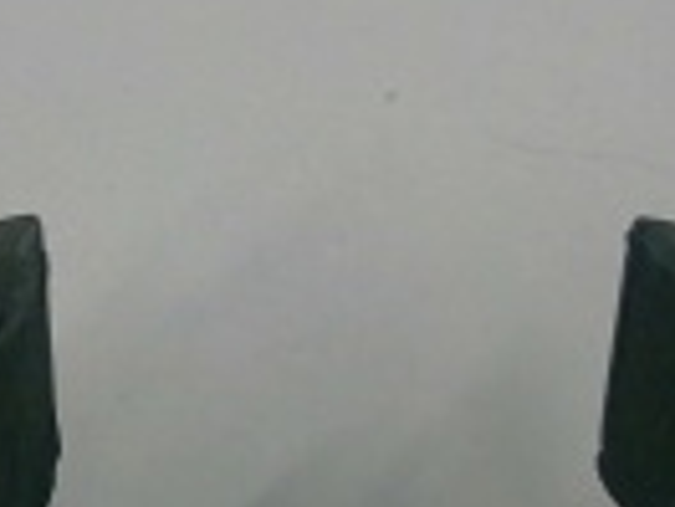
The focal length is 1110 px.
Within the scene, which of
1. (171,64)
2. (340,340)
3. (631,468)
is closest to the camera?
(631,468)

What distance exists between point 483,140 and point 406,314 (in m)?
0.033

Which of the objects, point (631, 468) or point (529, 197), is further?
point (529, 197)

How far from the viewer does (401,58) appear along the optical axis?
0.171 m

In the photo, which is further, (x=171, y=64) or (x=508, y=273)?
(x=171, y=64)

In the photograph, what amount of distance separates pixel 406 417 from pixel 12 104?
0.252 feet

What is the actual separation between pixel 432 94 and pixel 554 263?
34 millimetres

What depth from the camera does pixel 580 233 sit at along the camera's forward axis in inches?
5.96

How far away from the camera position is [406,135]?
0.162 metres

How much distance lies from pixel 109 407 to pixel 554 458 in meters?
0.053

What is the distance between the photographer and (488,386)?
13.6cm

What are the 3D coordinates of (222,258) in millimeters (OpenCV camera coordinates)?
(-15, 1, 147)

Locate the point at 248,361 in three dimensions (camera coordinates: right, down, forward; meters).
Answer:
(-0.011, 0.013, 0.137)

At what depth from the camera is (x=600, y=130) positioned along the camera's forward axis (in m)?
0.163

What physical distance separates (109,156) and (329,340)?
44 millimetres

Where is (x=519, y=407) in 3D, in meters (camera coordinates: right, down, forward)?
(0.022, 0.019, 0.134)

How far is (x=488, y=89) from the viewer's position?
168mm

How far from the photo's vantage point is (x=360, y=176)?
0.157 metres

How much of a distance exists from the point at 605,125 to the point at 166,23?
6.9 centimetres

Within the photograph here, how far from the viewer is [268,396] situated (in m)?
0.134

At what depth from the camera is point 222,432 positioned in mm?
130

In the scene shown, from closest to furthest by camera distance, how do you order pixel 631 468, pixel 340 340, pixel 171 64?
pixel 631 468 → pixel 340 340 → pixel 171 64
